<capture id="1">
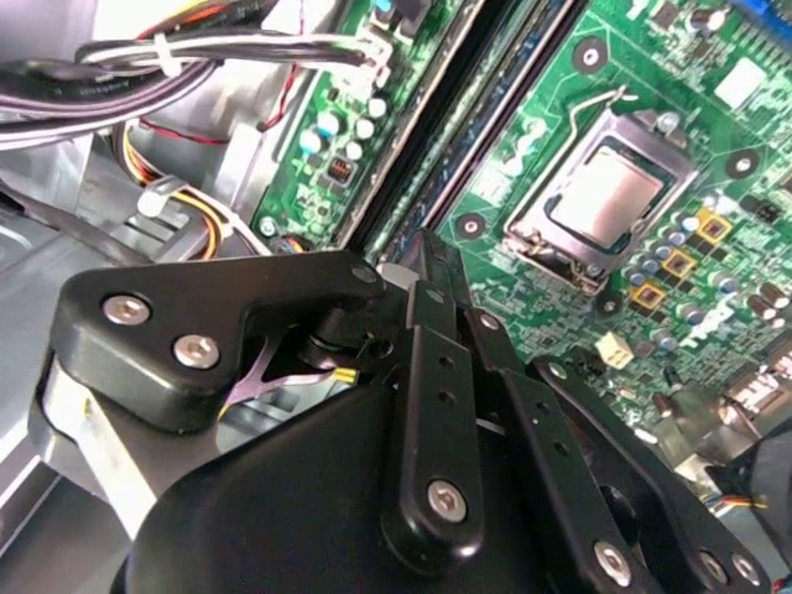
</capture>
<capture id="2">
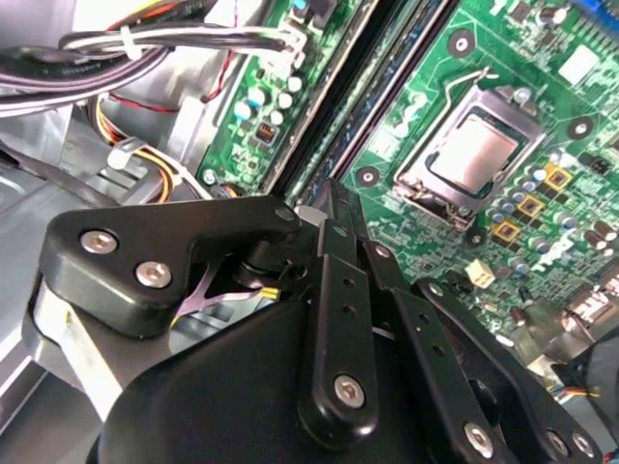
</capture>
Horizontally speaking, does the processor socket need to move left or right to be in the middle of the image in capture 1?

left

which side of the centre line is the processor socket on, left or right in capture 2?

right

